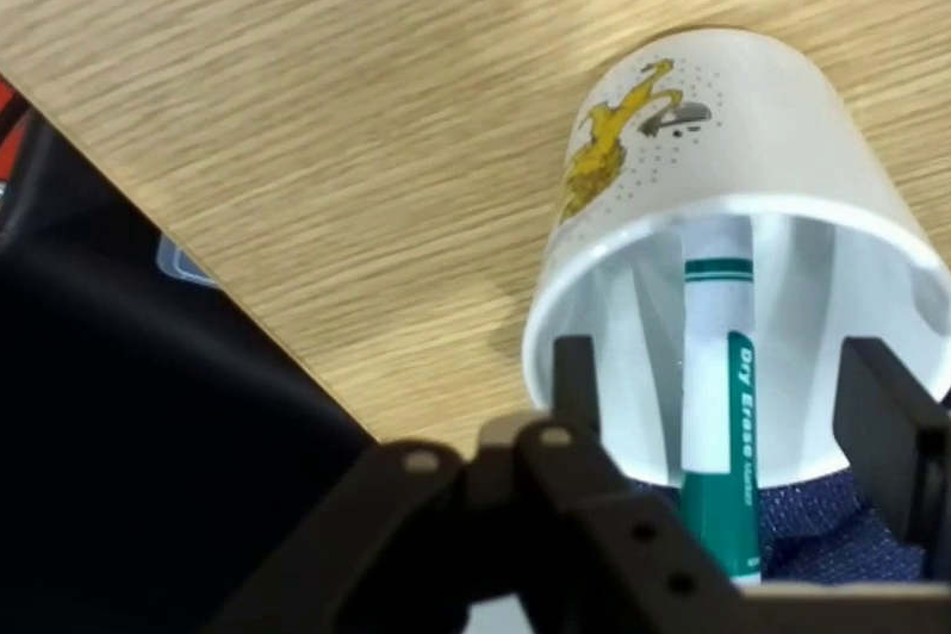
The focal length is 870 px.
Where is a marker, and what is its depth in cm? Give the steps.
Location: (708, 416)
Endpoints: (683, 409), (756, 407)
Size in the image = sqrt((756 - 683)^2 + (409 - 407)^2) = 73 px
True size: about 1.8 cm
Distance from the camera = focal length * true size / size in the image = 870 * 1.8 / 73 = 21.5 cm
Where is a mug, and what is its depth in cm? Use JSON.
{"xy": [762, 138], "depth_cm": 17.9}
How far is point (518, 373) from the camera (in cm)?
33.1
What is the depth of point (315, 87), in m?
0.247
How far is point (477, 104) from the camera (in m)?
0.249
